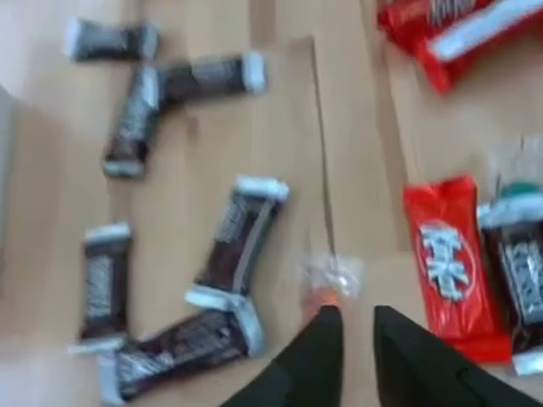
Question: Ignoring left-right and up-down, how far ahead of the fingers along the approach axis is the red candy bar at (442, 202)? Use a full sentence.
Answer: To be level with the red candy bar at (442, 202), the gripper must still advance 11.4 centimetres.

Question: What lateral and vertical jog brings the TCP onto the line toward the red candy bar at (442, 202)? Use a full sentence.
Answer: Getting the TCP in line with the red candy bar at (442, 202) takes 5.0 centimetres right and 0.3 centimetres up.

